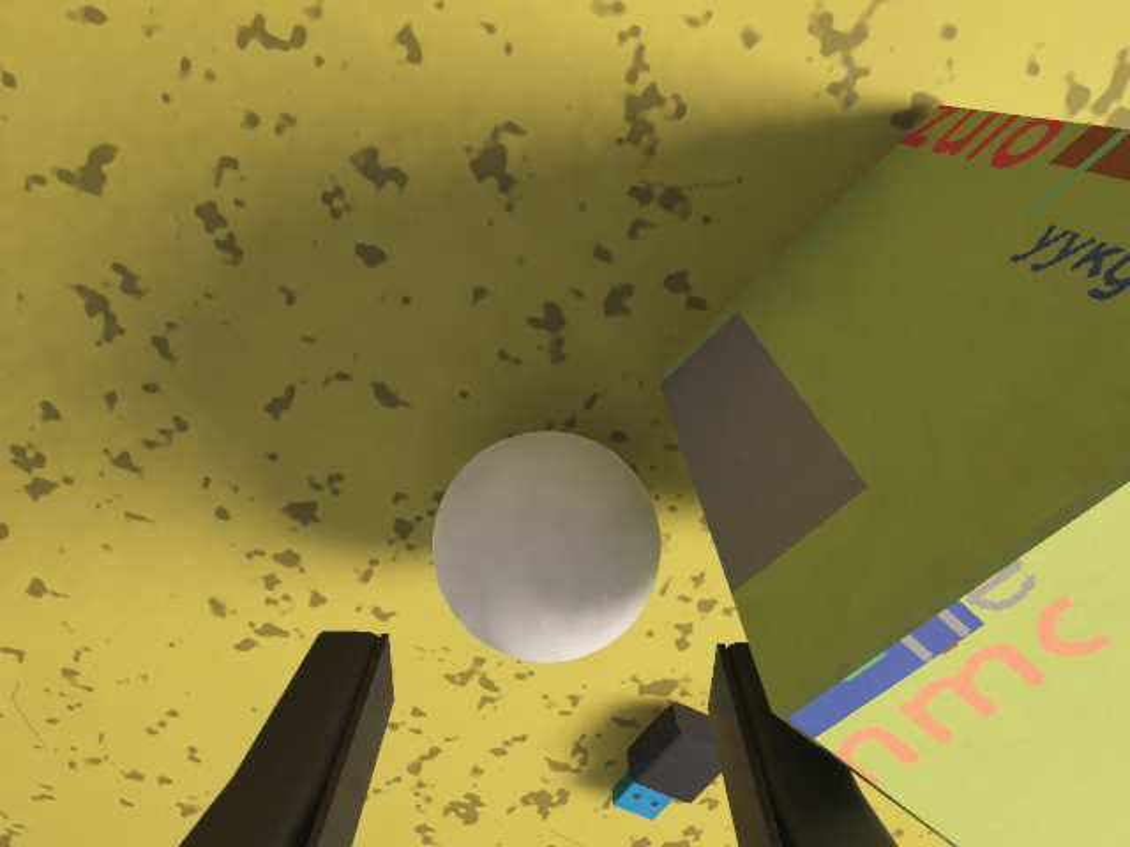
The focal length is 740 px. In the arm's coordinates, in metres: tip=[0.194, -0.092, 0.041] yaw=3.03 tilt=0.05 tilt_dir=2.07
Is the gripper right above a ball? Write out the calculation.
Ball: at (546, 546)
Where the gripper would land: (551, 572)
Error right in the image ≈ -0.001 m
Error up in the image ≈ 0.004 m
Image right, in the arm's axes = (cos(yaw), sin(yaw)) = (cos(3.03), sin(3.03)) = (-0.994, 0.111)
Image up, in the arm's axes = (-sin(yaw), cos(yaw)) = (-0.111, -0.994)
Move = error right × image right + error up × image up = -0.001 × (-0.994, 0.111) + 0.004 × (-0.111, -0.994) = (0.001, -0.004) m
Goal = tip + move = (0.194, -0.092) + (0.001, -0.004) = (0.195, -0.096) m
Length of the move = √(0.001² + (-0.004)²) = 0.004 m
Lined up (within 0.02 m)? 0.004 < 0.02, so yes
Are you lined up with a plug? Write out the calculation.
Plug: at (668, 763)
Where the gripper would land: (551, 572)
Error right in the image ≈ 0.029 m
Error up in the image ≈ -0.075 m
Image right, in the arm's axes = (cos(yaw), sin(yaw)) = (cos(3.03), sin(3.03)) = (-0.994, 0.111)
Image up, in the arm's axes = (-sin(yaw), cos(yaw)) = (-0.111, -0.994)
Move = error right × image right + error up × image up = 0.029 × (-0.994, 0.111) + (-0.075) × (-0.111, -0.994) = (-0.021, 0.078) m
Goal = tip + move = (0.194, -0.092) + (-0.021, 0.078) = (0.173, -0.014) m
Length of the move = √((-0.021)² + 0.078²) = 0.081 m
Lined up (within 0.02 m)? 0.081 ≥ 0.02, so no
